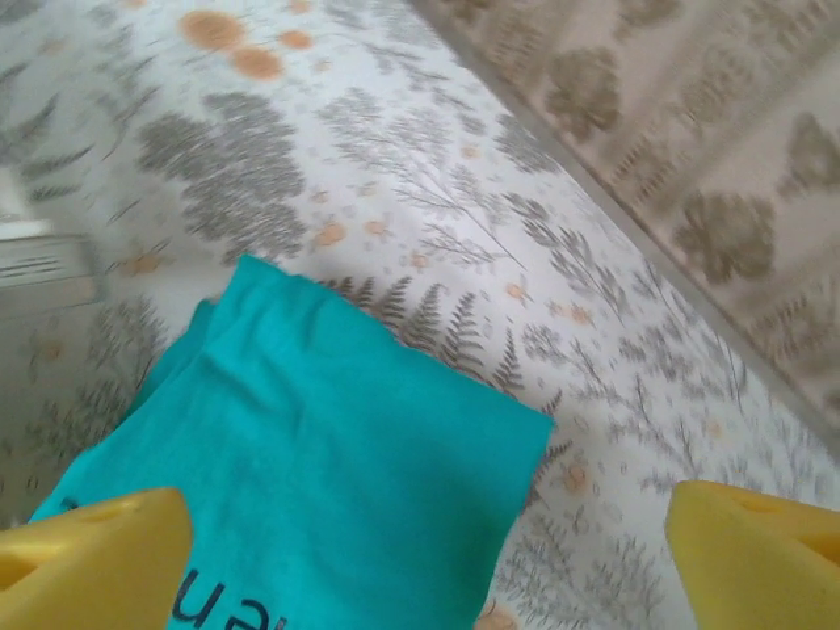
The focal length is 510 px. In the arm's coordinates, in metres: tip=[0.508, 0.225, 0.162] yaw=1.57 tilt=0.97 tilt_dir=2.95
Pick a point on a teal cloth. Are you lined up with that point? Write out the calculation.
Teal cloth: at (351, 475)
Where the gripper would land, going straight down: (355, 551)
Offset right in the picture ≈ -0.003 m
Offset up in the picture ≈ 0.025 m
Picture right, in the arm's axes = (cos(yaw), sin(yaw)) = (cos(1.57), sin(1.57)) = (0.001, 1.000)
Picture up, in the arm's axes = (-sin(yaw), cos(yaw)) = (-1.000, 0.001)
Move = offset right × picture right + offset up × picture up = -0.003 × (0.001, 1.000) + 0.025 × (-1.000, 0.001) = (-0.025, -0.003) m
New position = tip + move = (0.508, 0.225) + (-0.025, -0.003) = (0.483, 0.222) m
Length of the move = √((-0.025)² + (-0.003)²) = 0.025 m
Lined up (within 0.02 m)? 0.025 ≥ 0.02, so no
